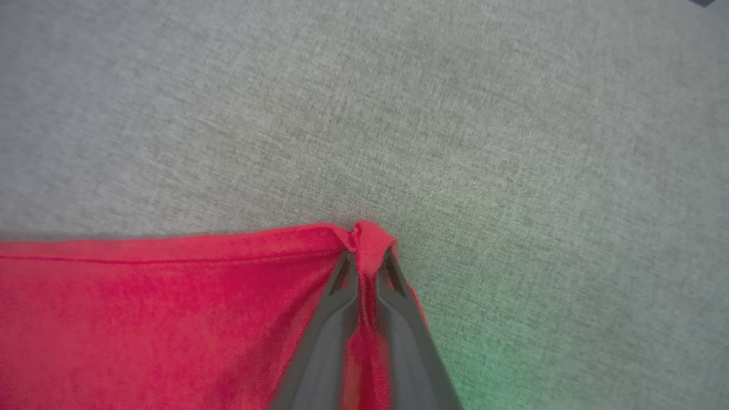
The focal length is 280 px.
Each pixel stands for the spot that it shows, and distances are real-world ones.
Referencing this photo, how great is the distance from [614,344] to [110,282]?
160mm

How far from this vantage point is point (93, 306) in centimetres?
8.3

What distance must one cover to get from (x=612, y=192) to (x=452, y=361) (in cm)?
7.6

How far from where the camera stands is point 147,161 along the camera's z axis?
9.3 centimetres

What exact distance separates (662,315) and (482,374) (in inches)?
2.45

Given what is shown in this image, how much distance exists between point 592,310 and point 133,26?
0.187 m

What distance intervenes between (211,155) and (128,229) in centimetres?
3.5

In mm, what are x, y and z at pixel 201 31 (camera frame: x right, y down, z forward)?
(-59, -69, 98)

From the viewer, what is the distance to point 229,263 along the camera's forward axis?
0.281 feet

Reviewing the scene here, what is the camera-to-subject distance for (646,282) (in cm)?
8.7

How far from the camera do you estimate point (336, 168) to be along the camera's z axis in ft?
0.300

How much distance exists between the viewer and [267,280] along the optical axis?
8.6cm

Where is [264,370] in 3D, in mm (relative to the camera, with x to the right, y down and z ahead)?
(-30, 44, 84)

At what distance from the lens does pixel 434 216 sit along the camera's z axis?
90mm

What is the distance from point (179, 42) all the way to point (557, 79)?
0.436 feet

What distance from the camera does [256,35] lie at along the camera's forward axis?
0.318 feet

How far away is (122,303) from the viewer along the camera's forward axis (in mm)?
84

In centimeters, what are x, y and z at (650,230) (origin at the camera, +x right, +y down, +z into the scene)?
(9.4, 0.2, 8.9)
